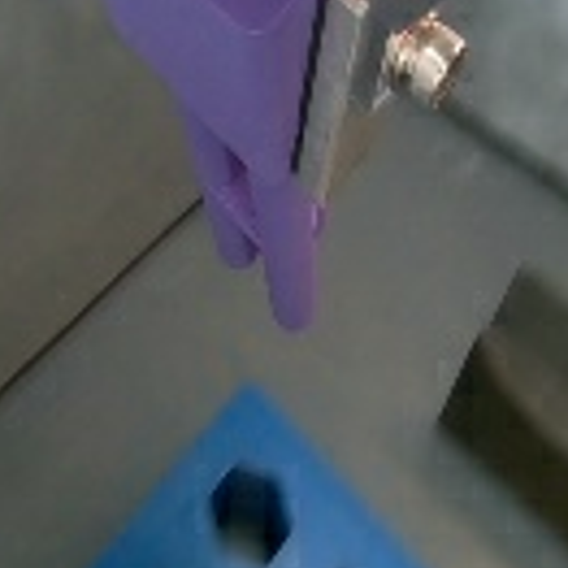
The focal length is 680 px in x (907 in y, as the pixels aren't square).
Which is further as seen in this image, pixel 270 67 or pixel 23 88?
pixel 23 88

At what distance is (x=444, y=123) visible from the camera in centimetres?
62.5

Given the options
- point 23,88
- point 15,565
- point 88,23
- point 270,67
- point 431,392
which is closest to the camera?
point 270,67

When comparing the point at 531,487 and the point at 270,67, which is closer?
the point at 270,67

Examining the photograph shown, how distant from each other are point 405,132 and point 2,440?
1.268 ft

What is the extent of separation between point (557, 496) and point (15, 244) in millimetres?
348

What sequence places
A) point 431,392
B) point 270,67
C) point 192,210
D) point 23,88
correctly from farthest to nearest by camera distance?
point 192,210 > point 431,392 > point 23,88 > point 270,67

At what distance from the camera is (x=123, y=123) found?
473mm

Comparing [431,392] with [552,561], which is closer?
[552,561]

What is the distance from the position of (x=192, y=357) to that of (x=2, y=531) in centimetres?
14.5

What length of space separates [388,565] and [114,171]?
260 millimetres

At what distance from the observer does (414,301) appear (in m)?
0.52

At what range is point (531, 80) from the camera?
60.4cm

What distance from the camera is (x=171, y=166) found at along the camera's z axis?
0.50 m

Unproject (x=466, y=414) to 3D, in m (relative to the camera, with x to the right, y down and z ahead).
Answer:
(0.111, 0.059, 0.450)

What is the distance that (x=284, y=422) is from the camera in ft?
1.29

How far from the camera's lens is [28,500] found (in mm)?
393

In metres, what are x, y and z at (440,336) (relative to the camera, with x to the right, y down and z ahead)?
(0.108, 0.026, 0.508)

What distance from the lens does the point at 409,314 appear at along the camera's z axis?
20.18 inches

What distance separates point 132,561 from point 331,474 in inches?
4.40

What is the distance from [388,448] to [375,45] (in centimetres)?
36.1

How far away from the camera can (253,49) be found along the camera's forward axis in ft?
0.36

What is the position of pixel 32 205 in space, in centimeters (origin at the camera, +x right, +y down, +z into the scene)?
(-16.5, -3.8, 42.7)
